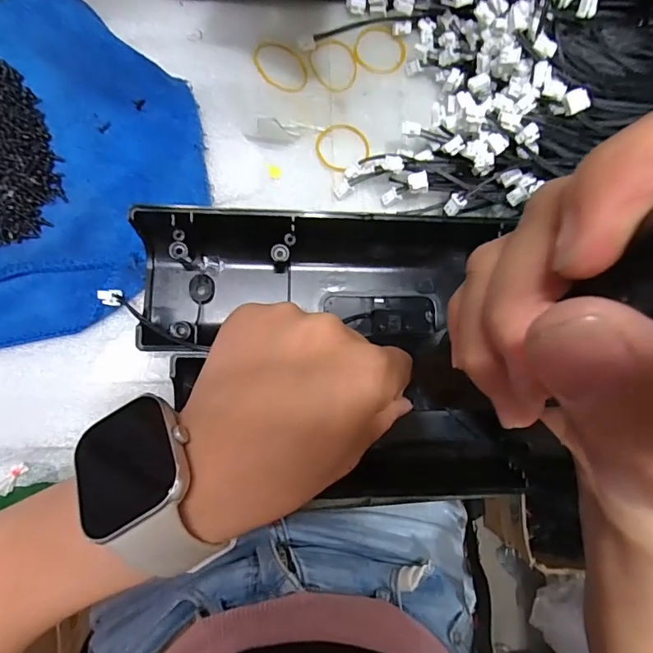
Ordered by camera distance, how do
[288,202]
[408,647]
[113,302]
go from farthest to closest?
[408,647] > [288,202] > [113,302]

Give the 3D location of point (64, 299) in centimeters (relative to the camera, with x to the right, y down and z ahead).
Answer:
(-13.7, -1.4, 24.0)

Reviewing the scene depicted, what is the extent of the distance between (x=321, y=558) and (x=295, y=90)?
0.351 metres

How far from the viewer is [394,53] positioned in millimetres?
273

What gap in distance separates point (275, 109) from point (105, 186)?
102 millimetres

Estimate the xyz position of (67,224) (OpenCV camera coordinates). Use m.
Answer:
(-0.135, -0.053, 0.239)

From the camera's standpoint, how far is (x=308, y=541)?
1.330 feet

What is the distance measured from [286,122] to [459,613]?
395 mm

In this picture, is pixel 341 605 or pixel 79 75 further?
pixel 341 605

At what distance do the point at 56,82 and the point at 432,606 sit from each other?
0.443m

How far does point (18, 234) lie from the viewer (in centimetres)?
23.5

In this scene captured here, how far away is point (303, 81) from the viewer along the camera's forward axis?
26.5cm

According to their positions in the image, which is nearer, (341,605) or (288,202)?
(288,202)

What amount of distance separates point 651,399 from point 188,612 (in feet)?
1.267

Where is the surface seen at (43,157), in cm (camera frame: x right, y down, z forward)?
(-14.7, -8.8, 23.9)

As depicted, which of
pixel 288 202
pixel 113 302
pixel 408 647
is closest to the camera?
pixel 113 302

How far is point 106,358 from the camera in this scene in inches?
9.43

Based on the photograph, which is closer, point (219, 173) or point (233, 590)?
point (219, 173)

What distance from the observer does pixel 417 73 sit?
27.1 centimetres

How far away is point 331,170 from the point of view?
0.266 meters

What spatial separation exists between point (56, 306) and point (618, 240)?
0.822 feet

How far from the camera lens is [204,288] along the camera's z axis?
0.794 ft

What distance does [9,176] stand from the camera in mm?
233
